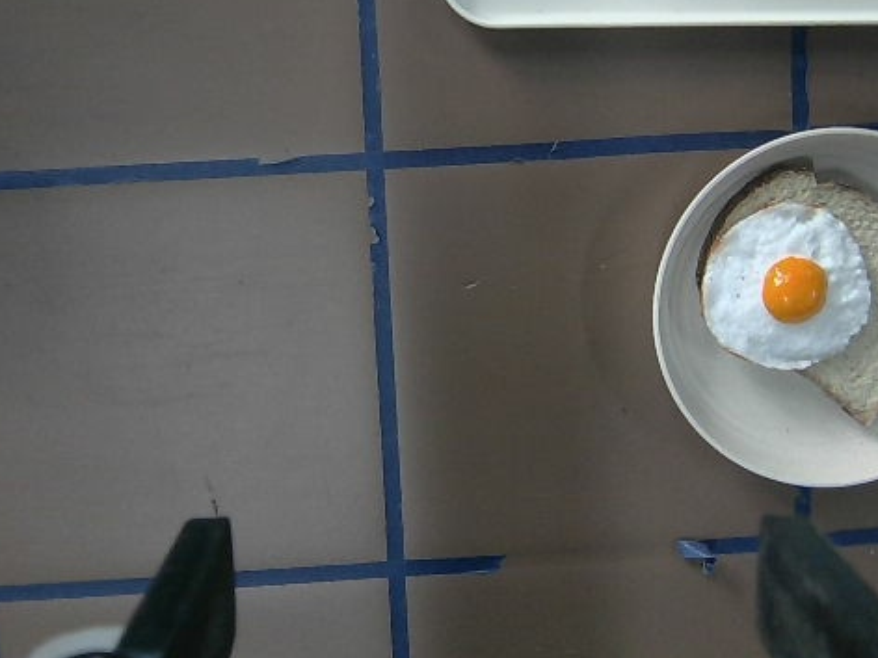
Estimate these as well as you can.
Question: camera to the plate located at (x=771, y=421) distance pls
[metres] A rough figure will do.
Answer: 0.49 m

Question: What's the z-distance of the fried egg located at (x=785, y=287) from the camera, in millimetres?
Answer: 456 mm

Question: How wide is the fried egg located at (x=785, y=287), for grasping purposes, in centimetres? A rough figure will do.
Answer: 9 cm

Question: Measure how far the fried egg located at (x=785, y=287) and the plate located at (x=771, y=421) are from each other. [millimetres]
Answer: 88 mm

